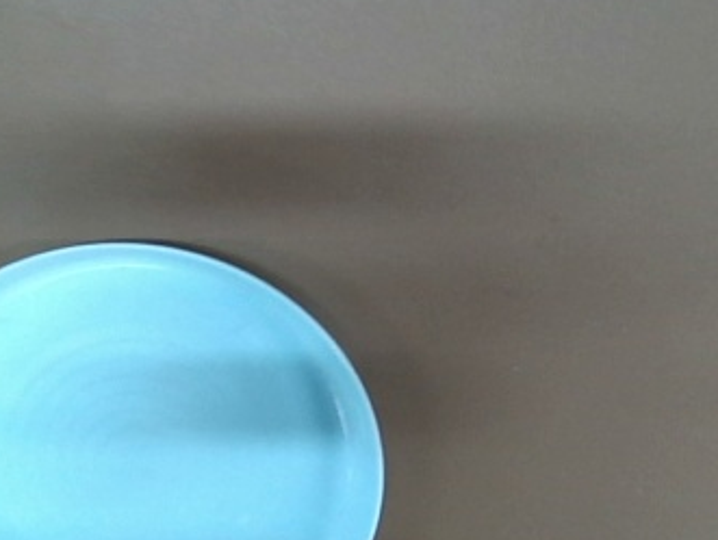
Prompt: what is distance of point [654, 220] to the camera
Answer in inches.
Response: Approximately 12 inches.

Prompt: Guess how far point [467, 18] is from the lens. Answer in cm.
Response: Approximately 28 centimetres.

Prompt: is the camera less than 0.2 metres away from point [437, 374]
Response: Nope.

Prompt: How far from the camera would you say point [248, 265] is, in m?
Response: Approximately 0.30 metres.

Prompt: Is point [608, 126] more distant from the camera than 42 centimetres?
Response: Nope.

